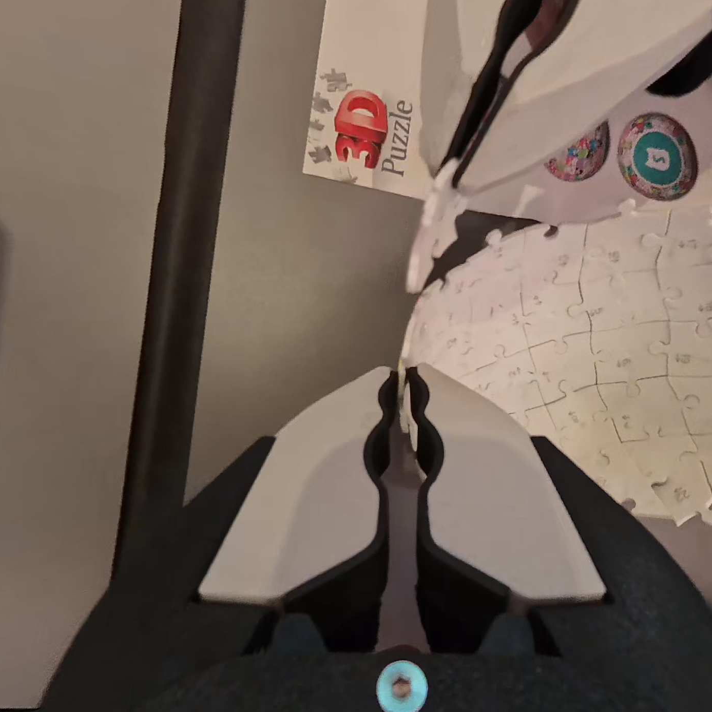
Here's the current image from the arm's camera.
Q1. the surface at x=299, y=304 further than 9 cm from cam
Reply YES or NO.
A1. YES.

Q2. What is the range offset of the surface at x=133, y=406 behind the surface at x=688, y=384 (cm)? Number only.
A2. 4.4

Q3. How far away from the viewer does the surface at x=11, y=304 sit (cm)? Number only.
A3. 18.4

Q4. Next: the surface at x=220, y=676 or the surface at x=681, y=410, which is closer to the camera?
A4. surface at x=220, y=676

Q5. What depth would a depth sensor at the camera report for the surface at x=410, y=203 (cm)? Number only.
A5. 19.6

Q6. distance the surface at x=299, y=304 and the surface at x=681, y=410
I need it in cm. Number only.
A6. 15.9

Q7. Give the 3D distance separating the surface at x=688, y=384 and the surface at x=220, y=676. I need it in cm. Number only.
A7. 16.8

